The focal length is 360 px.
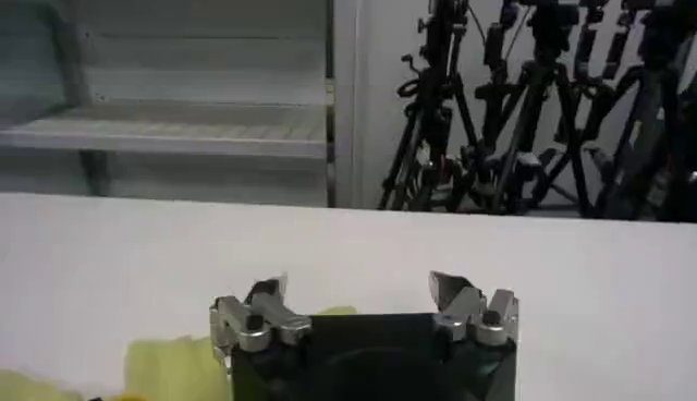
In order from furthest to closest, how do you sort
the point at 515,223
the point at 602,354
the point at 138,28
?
1. the point at 138,28
2. the point at 515,223
3. the point at 602,354

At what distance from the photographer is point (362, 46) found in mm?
1229

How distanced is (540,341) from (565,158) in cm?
107.1

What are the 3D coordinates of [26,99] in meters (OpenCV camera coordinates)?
(-0.963, -0.318, 1.055)

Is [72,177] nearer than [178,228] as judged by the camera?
No

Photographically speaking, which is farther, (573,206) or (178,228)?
(573,206)

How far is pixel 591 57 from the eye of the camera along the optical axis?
3.420ft

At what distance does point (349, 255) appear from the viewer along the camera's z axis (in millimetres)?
340

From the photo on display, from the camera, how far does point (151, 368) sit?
0.743ft

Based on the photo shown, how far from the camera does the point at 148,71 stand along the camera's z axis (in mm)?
1183

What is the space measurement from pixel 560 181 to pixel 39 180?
5.870 feet

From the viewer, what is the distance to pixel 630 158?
0.875 metres

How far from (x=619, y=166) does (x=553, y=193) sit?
0.287m

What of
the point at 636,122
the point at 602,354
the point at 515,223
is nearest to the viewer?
the point at 602,354

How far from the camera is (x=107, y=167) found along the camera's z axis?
1308 mm

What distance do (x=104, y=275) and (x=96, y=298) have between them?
31 millimetres

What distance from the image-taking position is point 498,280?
310 mm

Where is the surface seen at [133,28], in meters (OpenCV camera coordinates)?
(-0.696, -0.565, 1.132)

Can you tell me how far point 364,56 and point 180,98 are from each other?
643 mm

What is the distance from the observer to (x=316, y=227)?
38.4 cm

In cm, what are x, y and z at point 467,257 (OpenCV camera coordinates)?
(10.8, 4.7, 33.9)

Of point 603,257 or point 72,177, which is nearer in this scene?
point 603,257

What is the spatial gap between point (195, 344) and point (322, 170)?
3.349 ft
